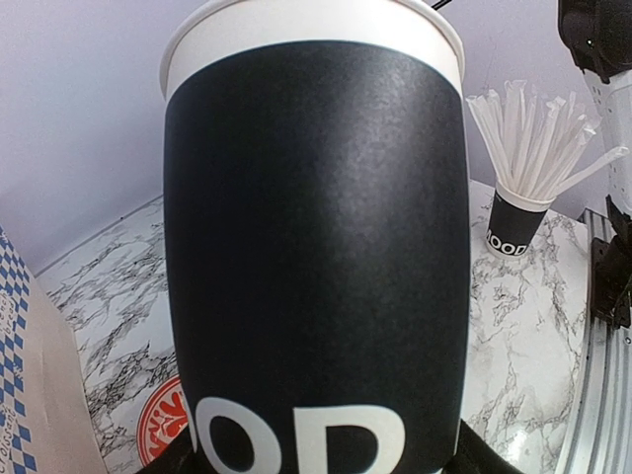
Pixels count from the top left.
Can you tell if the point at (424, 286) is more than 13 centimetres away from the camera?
nope
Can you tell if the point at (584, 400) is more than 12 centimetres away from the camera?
yep
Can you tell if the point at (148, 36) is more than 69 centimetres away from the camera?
nope
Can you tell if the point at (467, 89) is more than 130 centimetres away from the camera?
nope
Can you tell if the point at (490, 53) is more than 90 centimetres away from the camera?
nope
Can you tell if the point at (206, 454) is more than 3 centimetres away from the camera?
yep
